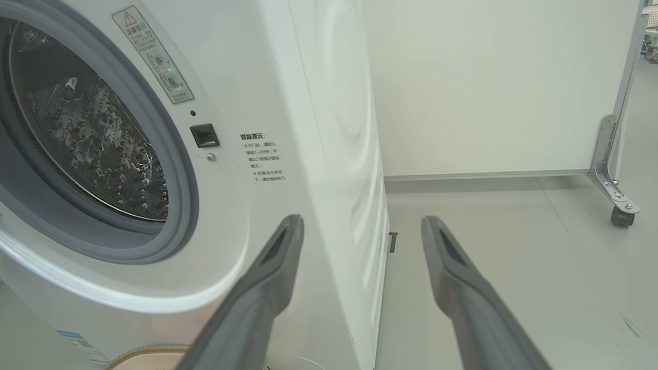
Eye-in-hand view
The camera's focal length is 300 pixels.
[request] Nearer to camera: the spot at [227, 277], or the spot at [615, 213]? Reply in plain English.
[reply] In this photo, of the spot at [227, 277] and the spot at [615, 213], the one closer to the camera is the spot at [227, 277].
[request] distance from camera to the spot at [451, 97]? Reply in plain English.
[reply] The spot at [451, 97] has a depth from the camera of 81.8 cm.
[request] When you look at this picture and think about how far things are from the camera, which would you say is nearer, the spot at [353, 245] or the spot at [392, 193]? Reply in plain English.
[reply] Comparing the spot at [353, 245] with the spot at [392, 193], the nearer to the camera is the spot at [353, 245].
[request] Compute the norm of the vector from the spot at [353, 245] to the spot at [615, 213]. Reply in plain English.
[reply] The distance from the spot at [353, 245] to the spot at [615, 213] is 75.1 cm.
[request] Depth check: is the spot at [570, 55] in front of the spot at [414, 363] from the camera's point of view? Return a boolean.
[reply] False
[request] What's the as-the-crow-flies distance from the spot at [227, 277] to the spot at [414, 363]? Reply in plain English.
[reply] The real-world distance between the spot at [227, 277] and the spot at [414, 363] is approximately 38.3 cm.
